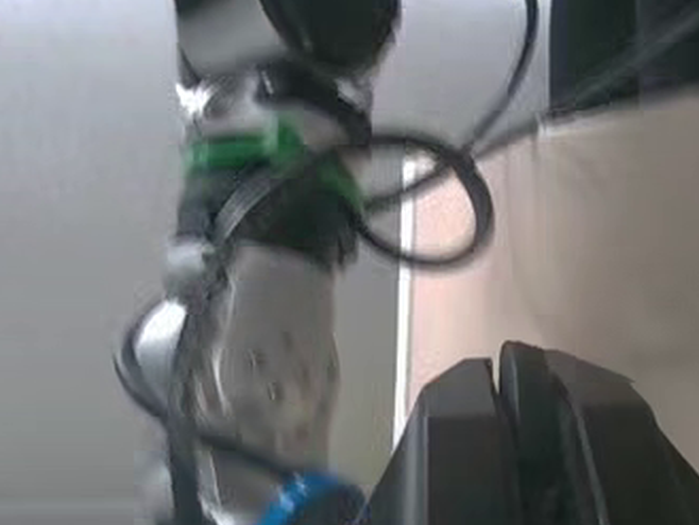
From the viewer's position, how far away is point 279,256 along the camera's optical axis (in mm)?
259

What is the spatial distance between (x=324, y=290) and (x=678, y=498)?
0.678 feet

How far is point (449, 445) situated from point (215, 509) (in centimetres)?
16.1

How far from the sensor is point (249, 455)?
23.0 centimetres

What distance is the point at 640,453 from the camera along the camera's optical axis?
2.66 inches

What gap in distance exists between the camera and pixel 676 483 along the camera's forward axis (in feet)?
0.215

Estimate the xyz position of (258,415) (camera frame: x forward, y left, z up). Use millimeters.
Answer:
(241, 25, -44)

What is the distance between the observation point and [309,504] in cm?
20.5

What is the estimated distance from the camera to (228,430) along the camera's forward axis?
9.17 inches

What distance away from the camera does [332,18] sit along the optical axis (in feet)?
0.975

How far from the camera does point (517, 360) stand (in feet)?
0.290

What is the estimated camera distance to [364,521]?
7.0 cm

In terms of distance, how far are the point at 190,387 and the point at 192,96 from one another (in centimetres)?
13.2

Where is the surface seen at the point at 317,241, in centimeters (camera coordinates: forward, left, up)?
(26.9, 0.9, 0.6)

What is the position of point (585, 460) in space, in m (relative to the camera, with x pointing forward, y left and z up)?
(0.067, -0.020, -0.016)

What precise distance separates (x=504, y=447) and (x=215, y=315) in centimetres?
18.3
